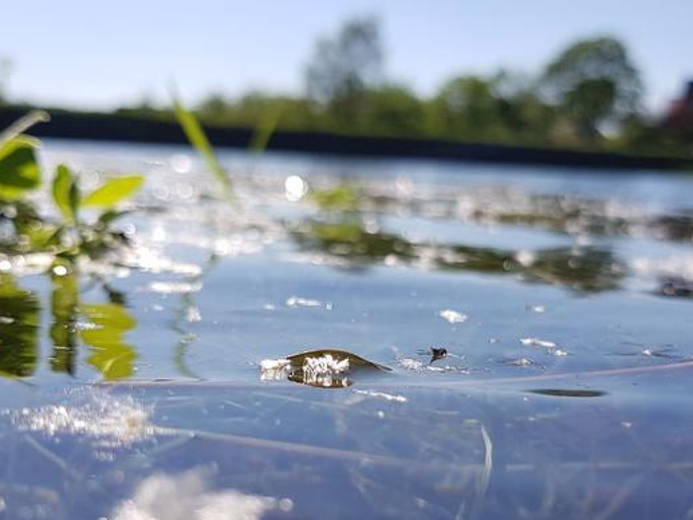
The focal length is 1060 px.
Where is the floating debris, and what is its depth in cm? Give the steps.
Pixel: (317, 369)
Endpoints: (259, 370), (385, 367)
Size in the image = sqrt((385 - 259)^2 + (370 - 367)^2) = 126 px
Physical size ≈ 3.1 cm
Depth = focal length * physical size / size in the image = 1060 * 3.1 / 126 = 26.1 cm
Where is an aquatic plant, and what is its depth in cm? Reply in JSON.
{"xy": [24, 180], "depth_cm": 42.0}
